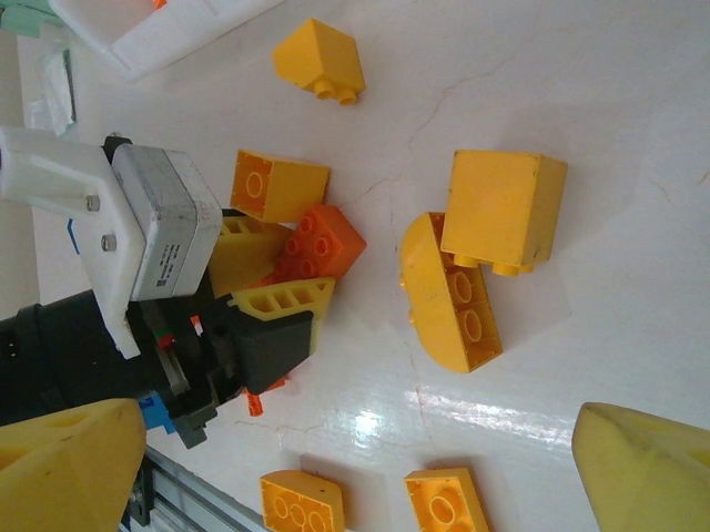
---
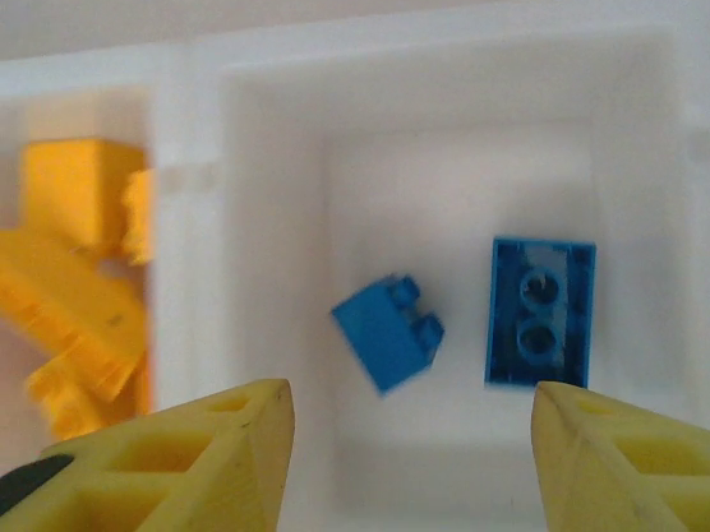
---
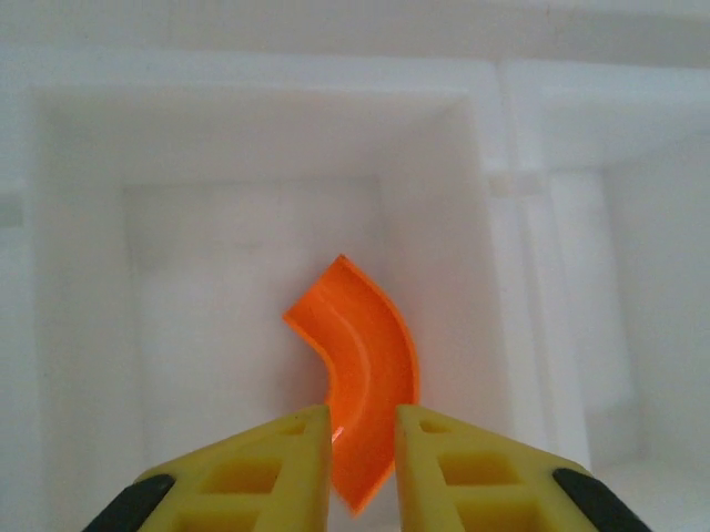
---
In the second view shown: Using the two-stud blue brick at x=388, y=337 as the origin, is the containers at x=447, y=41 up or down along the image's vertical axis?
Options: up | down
up
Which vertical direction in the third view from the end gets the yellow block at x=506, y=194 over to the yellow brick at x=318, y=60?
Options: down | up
up
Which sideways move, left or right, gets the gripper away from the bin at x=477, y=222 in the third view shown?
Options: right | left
left
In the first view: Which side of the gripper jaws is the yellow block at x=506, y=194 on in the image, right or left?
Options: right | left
right
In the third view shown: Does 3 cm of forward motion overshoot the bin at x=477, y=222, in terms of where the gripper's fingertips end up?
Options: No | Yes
No
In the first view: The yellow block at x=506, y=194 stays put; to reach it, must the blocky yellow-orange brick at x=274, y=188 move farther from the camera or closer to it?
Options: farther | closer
closer
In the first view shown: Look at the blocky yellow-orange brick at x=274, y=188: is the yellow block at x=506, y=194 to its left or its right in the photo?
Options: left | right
right
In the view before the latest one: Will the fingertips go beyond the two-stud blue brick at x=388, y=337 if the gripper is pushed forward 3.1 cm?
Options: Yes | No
No
